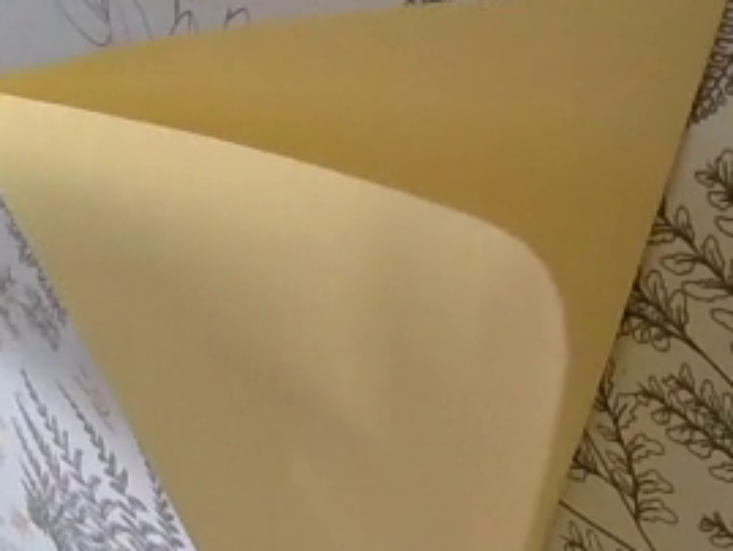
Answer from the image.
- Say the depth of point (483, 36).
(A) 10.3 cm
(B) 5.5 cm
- A
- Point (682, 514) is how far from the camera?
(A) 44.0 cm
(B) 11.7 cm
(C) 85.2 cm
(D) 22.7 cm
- B
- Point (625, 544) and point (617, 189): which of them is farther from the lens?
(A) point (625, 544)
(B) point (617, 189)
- A
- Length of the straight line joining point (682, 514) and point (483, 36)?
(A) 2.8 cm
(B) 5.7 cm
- B
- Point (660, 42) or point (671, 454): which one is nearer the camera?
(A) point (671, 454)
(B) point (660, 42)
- B
